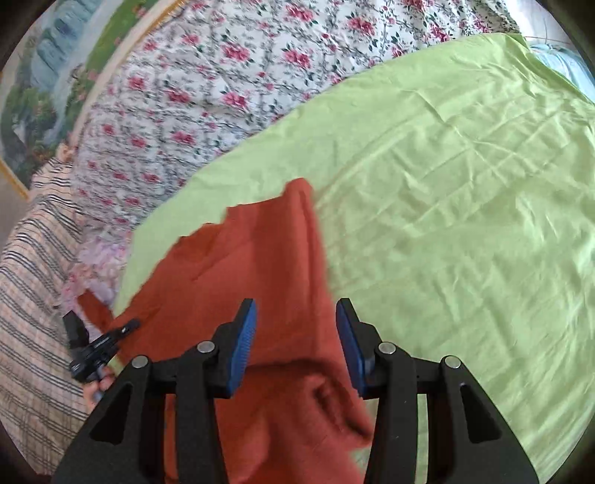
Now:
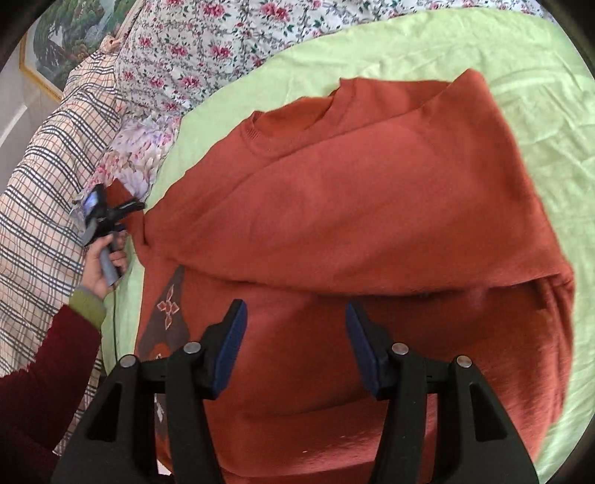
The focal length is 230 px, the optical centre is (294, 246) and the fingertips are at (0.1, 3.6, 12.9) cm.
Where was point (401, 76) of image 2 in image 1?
[272, 190]
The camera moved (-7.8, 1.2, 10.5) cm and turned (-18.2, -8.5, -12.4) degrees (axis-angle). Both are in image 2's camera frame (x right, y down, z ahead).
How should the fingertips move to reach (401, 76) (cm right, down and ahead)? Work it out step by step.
Match in image 1: (272, 190)
Lens distortion: too large to triangulate
Depth by eye ~ 19.0 cm
Right of the camera ~ 12.4 cm
Down from the camera ~ -19.6 cm
From the fingertips = (right, down, depth) - fingertips = (12.4, -19.6, 19.0) - (0.1, 3.6, 12.9) = (12.3, -23.2, 6.1) cm
Between the fingers? no
